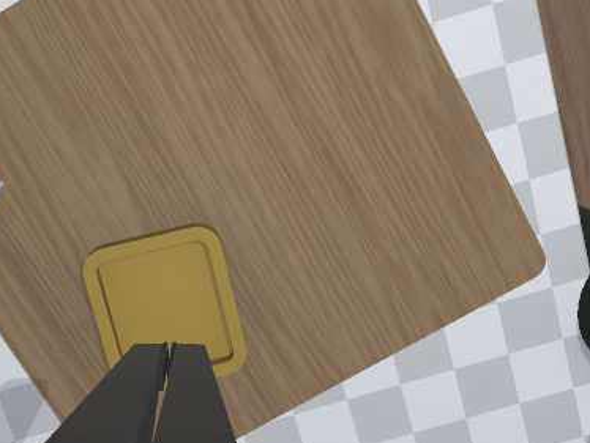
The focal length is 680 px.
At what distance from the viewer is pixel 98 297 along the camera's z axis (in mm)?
396

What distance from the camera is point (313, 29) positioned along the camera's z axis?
1.289 ft

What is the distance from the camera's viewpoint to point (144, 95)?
387 millimetres

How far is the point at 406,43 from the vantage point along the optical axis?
1.318ft

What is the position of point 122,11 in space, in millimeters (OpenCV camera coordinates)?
(-97, -119, 376)

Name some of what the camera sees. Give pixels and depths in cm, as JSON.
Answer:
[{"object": "tray", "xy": [166, 295], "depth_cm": 41.0}]

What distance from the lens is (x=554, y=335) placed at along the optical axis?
0.452 meters

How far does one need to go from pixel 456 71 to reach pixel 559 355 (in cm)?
19.2

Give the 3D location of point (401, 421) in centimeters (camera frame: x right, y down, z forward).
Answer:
(6.7, 12.8, 45.1)

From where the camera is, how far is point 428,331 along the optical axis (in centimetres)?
44.0

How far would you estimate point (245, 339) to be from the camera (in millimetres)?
426

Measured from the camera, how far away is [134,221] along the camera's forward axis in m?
0.402

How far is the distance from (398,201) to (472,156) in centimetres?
5.0
